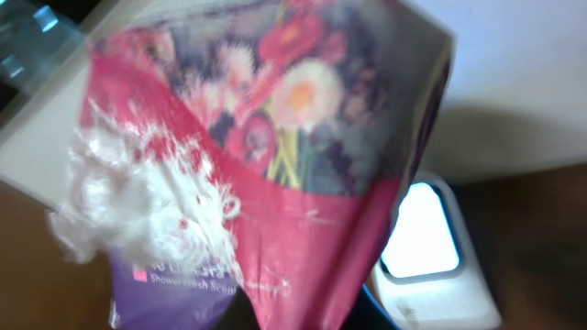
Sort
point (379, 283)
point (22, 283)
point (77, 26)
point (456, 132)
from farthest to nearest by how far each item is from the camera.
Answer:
point (22, 283) > point (77, 26) > point (456, 132) > point (379, 283)

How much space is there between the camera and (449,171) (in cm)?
34.9

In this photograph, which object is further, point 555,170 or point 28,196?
point 28,196

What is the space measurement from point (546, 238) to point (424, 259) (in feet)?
0.417

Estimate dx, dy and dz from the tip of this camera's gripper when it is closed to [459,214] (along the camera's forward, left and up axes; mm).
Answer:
(168, -150, -10)

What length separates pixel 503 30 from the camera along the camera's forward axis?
22.7cm

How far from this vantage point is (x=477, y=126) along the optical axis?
0.295m

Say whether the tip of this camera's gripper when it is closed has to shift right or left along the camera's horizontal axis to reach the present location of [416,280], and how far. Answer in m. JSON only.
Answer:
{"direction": "right", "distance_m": 0.110}

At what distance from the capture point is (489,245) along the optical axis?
30.5 centimetres

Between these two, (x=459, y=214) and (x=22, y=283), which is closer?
(x=459, y=214)

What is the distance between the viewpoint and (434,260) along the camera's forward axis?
10.15 inches

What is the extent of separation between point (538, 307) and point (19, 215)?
0.980 metres

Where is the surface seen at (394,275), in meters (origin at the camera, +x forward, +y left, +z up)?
(0.271, -0.095, -0.102)

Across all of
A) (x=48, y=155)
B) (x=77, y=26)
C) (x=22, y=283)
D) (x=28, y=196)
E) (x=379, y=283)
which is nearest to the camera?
(x=379, y=283)

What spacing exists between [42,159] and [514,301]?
823 mm

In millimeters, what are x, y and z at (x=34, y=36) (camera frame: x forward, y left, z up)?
(415, 361, 180)

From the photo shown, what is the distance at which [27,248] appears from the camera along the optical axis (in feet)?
2.308

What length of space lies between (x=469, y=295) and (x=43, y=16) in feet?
1.904

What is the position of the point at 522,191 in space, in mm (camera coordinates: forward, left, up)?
(322, -253, -30)

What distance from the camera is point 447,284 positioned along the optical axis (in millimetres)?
243

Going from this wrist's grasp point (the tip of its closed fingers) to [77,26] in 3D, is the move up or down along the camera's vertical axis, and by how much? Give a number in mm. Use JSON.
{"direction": "up", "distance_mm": 219}

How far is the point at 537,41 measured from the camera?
22.9cm

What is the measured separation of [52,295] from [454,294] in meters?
0.869

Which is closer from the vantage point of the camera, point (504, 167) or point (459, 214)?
point (459, 214)

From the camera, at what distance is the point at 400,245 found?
0.279m

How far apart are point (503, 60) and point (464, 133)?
0.268ft

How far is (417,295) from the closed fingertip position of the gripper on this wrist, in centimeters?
20.5
